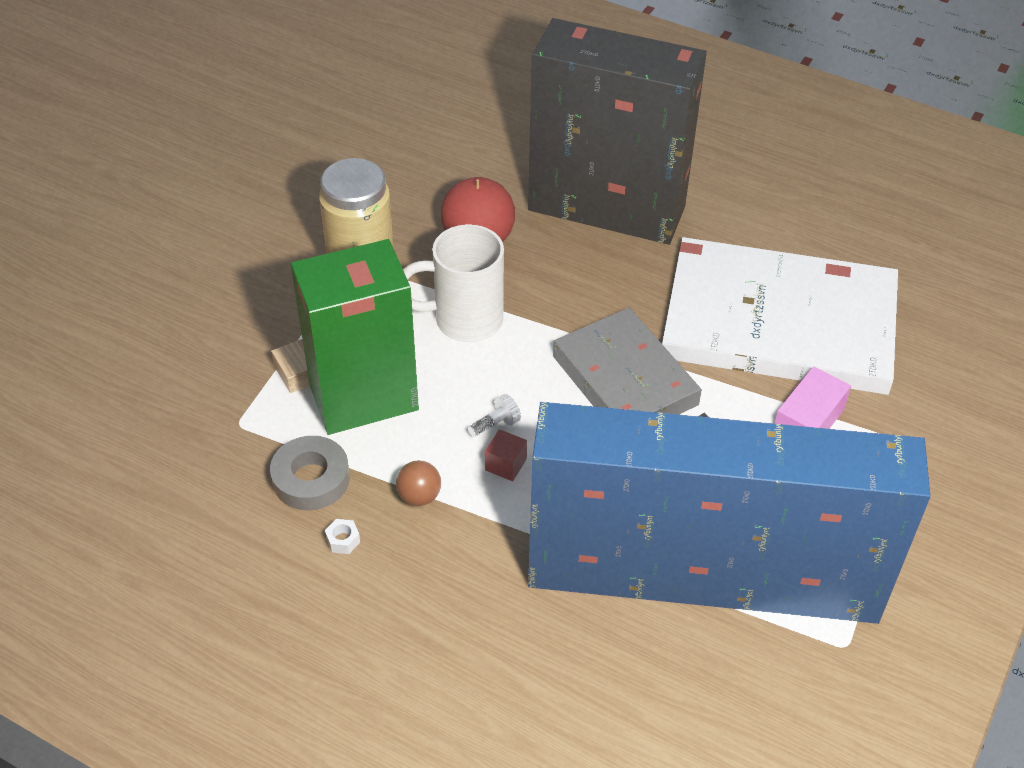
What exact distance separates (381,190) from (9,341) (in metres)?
0.39

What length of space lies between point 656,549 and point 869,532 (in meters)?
0.17

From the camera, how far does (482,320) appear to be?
4.349ft

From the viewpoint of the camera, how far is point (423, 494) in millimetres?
1194

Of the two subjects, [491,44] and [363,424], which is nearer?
[363,424]

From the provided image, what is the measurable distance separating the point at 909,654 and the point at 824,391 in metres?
0.25

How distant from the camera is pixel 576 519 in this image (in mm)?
1082

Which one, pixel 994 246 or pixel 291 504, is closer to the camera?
pixel 291 504

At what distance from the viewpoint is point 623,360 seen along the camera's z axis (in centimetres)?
129.9

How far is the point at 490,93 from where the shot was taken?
159.5cm

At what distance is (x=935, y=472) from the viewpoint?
1248mm

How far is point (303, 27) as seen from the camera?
167.4 centimetres

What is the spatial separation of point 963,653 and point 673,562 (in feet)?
0.82

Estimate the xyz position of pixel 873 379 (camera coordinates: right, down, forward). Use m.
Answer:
(0.337, -0.004, 1.296)

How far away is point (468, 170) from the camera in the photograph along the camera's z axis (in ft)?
4.95

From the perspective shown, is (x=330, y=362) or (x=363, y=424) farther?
(x=363, y=424)

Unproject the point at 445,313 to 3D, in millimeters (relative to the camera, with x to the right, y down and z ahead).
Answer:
(-63, -67, 1326)
